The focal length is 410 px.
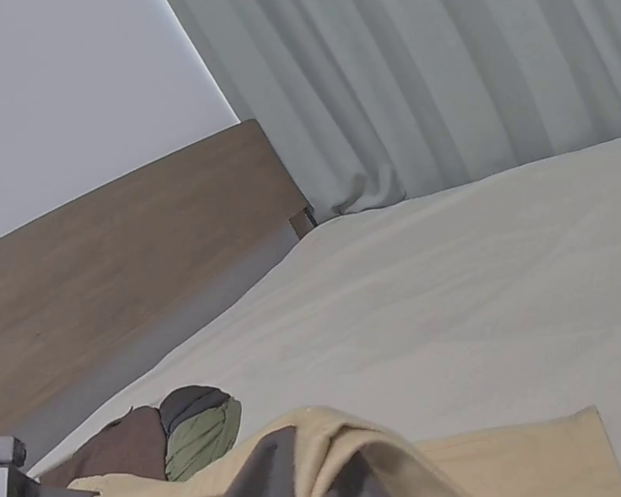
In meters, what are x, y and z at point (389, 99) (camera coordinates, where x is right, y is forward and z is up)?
(0.234, 1.144, 0.436)

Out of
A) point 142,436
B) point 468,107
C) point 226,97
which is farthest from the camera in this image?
point 226,97

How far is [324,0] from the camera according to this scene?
3.477 feet

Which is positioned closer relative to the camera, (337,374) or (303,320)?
(337,374)

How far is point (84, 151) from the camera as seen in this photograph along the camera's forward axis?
3.607ft

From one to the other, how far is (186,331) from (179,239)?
27.0 centimetres

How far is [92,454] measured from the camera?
0.59 metres

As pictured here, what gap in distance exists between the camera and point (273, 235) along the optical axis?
141.4 centimetres

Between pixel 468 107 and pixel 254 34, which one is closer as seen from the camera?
pixel 468 107

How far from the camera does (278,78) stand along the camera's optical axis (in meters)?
1.28

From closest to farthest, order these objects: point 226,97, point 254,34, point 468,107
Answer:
point 468,107 → point 254,34 → point 226,97

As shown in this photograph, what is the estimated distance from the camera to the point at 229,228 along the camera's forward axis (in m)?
1.29

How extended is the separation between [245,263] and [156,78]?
2.345 feet

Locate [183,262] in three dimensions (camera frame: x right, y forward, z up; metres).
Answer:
(-0.373, 1.169, -0.043)

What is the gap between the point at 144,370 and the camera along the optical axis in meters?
1.03

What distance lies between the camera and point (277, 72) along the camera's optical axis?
1.26 metres

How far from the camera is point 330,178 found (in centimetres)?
136.0

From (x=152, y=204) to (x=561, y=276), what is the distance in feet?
3.43

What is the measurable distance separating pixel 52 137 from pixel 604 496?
1.36 m

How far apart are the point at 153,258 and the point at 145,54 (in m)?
0.73

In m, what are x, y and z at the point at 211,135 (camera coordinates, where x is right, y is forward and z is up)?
(-0.333, 1.320, 0.378)

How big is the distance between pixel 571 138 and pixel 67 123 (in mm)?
1397

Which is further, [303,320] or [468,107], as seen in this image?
[468,107]
